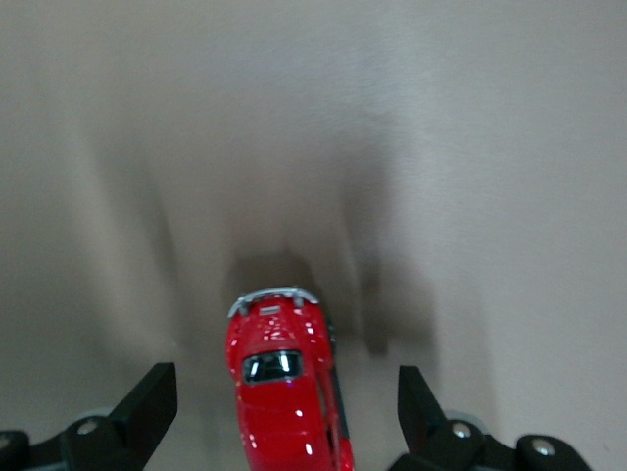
Prompt: Looking at the image, how far left or right of the fingertips is the red beetle toy at (284,392)? Report lengths in centimeters.
Response: Estimate: 0.1 centimetres to the left.

